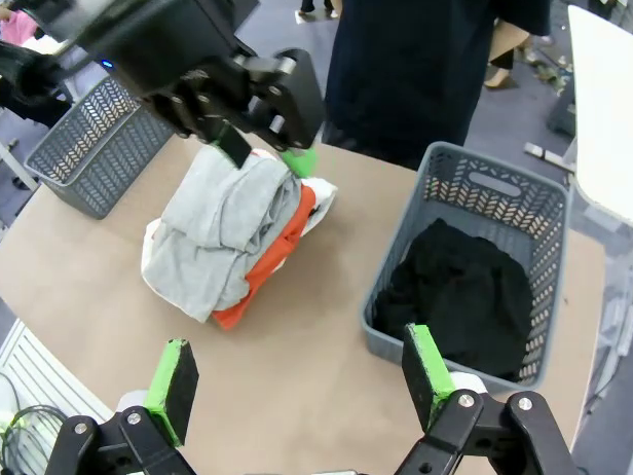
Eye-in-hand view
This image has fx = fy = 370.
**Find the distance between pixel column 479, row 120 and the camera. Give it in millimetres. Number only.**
1974

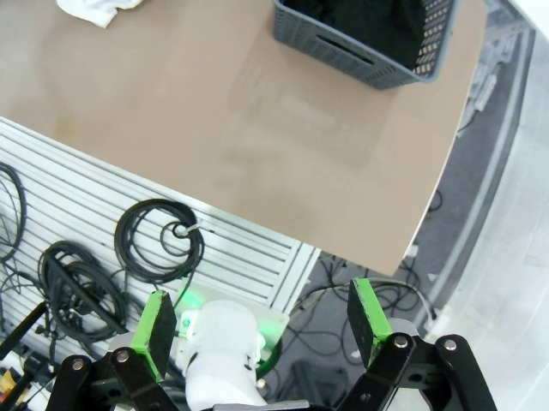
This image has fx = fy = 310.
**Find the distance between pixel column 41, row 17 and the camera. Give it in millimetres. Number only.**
353

